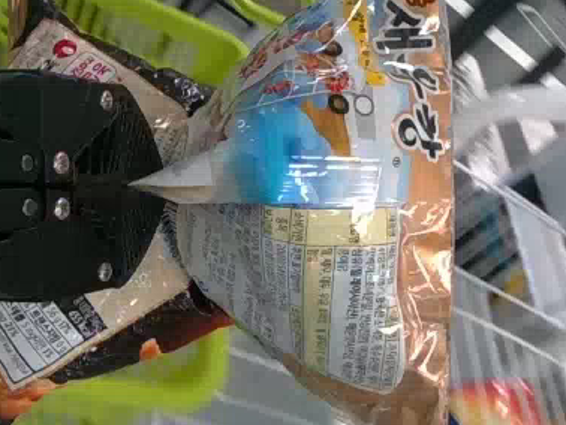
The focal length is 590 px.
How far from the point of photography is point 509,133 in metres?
3.749

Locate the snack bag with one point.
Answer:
(327, 202)

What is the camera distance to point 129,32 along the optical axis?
0.583 m

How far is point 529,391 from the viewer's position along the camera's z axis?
0.446 metres

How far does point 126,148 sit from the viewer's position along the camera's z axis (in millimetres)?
169

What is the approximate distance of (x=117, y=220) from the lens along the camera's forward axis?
16.6 cm

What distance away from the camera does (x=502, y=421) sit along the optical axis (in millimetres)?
416
